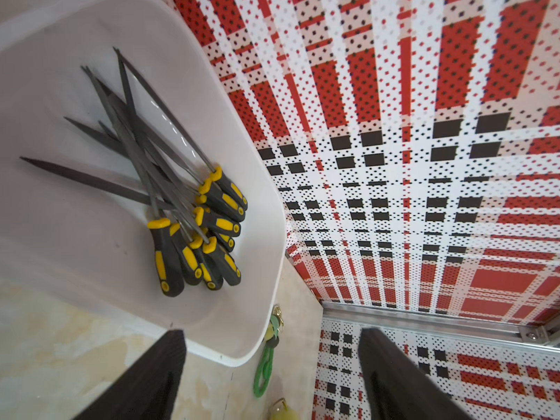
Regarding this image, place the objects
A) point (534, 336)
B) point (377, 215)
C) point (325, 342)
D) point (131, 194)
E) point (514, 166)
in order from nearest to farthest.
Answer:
1. point (131, 194)
2. point (514, 166)
3. point (377, 215)
4. point (534, 336)
5. point (325, 342)

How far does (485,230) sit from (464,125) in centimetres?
17.8

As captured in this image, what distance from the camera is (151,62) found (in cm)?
17.4

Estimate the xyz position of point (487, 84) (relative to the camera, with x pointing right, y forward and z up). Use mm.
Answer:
(170, 199, 97)

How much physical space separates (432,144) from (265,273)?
223mm

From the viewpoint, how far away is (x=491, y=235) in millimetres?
336

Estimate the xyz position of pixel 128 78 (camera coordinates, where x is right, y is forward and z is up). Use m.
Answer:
(-0.122, 0.184, 0.099)

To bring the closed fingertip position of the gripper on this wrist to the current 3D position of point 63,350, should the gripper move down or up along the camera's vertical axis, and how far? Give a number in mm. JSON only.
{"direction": "down", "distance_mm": 31}

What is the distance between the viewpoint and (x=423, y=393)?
0.064m

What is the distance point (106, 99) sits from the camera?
160mm

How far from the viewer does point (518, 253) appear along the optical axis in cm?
34.9

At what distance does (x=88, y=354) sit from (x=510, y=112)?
372mm

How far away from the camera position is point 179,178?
0.744 feet

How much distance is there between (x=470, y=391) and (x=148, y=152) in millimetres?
729

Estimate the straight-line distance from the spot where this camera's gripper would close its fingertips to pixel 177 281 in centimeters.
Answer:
12.9

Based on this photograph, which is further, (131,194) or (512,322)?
(512,322)

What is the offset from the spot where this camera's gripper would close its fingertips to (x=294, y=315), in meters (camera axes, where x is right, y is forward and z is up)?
(0.032, 0.378, -0.148)

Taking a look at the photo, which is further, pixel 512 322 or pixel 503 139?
pixel 512 322

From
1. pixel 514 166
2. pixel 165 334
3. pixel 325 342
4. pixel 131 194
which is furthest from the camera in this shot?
pixel 325 342

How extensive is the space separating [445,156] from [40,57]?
0.349 metres

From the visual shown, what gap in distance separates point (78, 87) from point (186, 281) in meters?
0.165

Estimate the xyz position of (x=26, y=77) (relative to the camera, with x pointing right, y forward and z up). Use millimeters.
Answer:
(-148, 131, 72)

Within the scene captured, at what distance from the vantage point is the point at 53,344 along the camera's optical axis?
0.448ft

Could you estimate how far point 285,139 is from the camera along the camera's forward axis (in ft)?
0.983

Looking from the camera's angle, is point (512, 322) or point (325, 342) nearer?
point (512, 322)

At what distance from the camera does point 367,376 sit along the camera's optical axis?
0.301 ft

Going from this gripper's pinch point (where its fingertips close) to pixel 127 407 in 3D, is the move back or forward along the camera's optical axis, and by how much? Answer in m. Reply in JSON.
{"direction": "back", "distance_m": 0.037}
